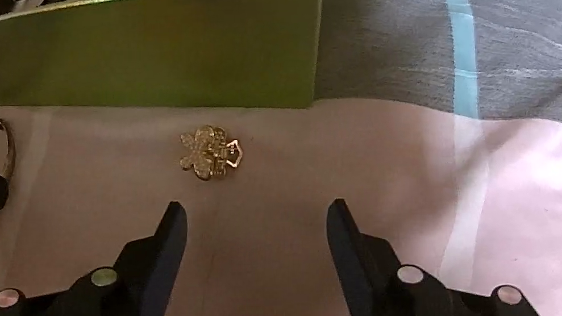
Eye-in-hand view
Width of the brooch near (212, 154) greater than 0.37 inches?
Yes.

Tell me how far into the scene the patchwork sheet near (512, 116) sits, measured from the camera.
5.4 inches.

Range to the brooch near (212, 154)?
5.6 inches.

